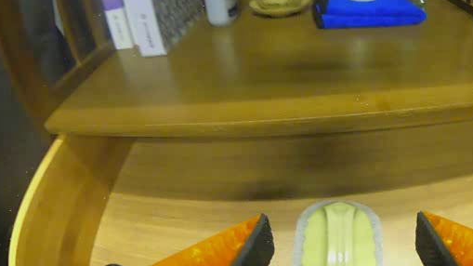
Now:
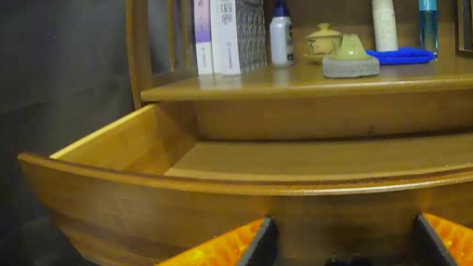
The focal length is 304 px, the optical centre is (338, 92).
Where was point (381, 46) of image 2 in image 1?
out of view
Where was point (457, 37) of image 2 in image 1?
out of view
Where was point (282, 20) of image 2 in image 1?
out of view
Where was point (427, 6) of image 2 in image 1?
out of view
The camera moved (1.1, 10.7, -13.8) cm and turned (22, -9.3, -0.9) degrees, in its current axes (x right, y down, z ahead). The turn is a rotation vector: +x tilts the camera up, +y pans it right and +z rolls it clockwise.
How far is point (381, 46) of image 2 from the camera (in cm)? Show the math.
Same point in image 1: out of view, so can't triangulate
Estimated depth ≈ 57.8 cm
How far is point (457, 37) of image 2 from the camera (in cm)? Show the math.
Same point in image 1: out of view, so can't triangulate
Estimated depth ≈ 64.3 cm
